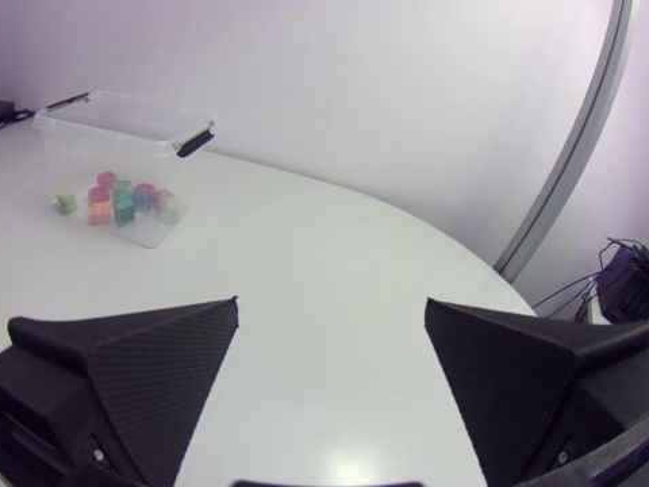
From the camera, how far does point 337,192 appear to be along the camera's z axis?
2.470 ft

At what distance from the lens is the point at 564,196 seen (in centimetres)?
53.2

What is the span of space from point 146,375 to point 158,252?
1.370 feet

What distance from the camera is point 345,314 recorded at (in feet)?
1.425

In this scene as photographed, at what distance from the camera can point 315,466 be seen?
246 millimetres

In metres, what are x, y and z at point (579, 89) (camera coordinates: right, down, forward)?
(0.754, -0.445, 0.587)

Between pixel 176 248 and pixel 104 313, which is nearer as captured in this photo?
pixel 104 313

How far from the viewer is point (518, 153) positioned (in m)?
0.732

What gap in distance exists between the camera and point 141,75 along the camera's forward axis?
24.56 inches

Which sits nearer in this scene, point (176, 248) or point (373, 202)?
point (176, 248)

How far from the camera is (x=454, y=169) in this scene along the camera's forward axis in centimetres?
77.5

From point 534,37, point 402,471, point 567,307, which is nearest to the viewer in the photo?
point 402,471

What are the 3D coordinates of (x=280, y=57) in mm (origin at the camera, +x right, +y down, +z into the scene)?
(-107, -433, 621)

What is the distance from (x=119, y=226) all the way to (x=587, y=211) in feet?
4.360

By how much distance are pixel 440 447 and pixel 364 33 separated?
0.782 metres

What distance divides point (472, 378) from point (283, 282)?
39.2 centimetres

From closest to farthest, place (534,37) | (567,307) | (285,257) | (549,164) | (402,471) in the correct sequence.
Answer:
1. (402,471)
2. (285,257)
3. (534,37)
4. (549,164)
5. (567,307)

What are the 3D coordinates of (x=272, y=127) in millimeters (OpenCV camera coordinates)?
(-132, -287, 724)

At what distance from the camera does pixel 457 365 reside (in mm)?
80

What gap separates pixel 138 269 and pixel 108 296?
6.5 cm

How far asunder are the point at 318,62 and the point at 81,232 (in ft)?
1.984

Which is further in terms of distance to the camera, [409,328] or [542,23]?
[542,23]

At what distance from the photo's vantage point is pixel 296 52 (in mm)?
613
